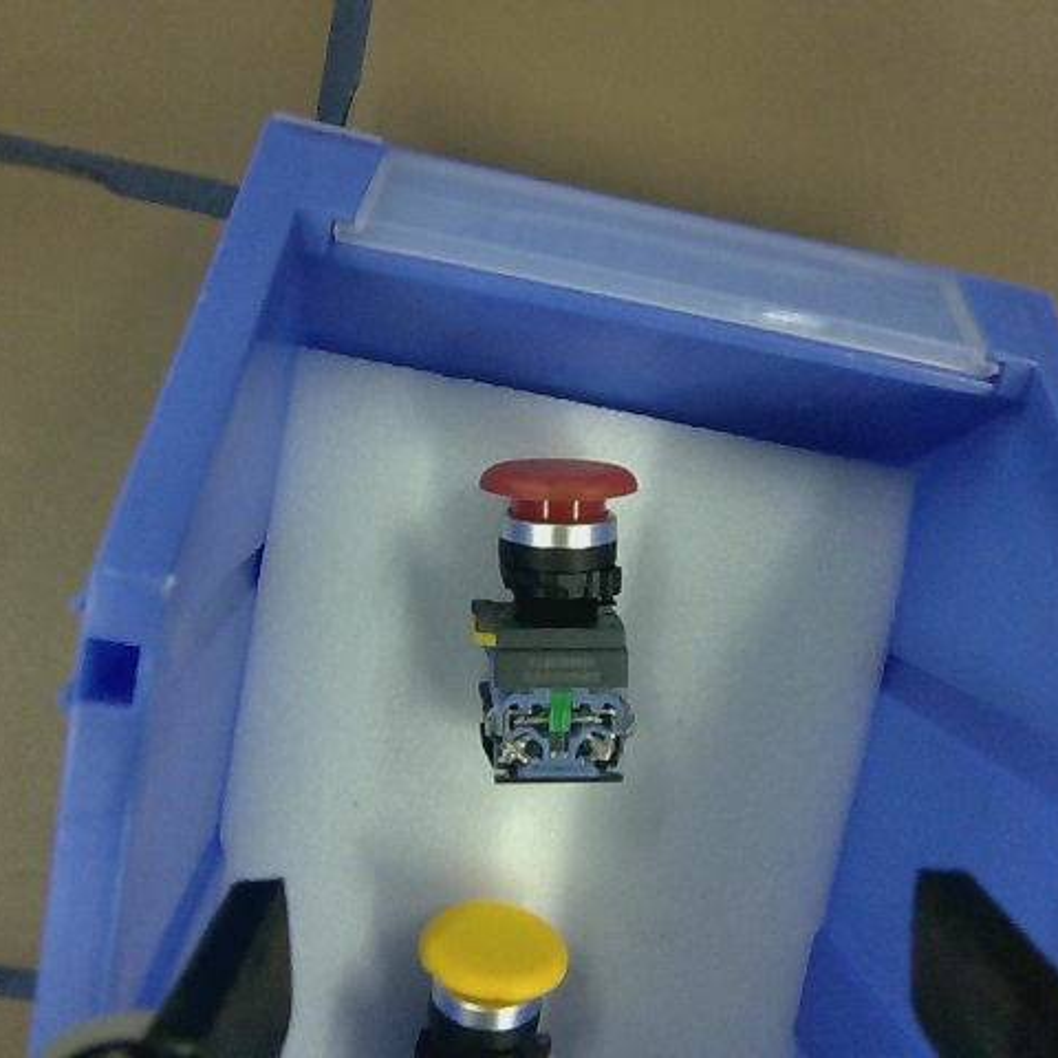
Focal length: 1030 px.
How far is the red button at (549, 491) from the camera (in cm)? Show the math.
Physical size ≈ 3.6 cm
Edges: (486, 491), (635, 491)
Size in the image = 635 − 486 = 149 px
Depth = focal length × physical size ÷ size in the image = 1030 × 3.6 ÷ 149 = 24.9 cm
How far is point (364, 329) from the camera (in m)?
0.25
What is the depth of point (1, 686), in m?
0.30
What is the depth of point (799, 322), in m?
0.24
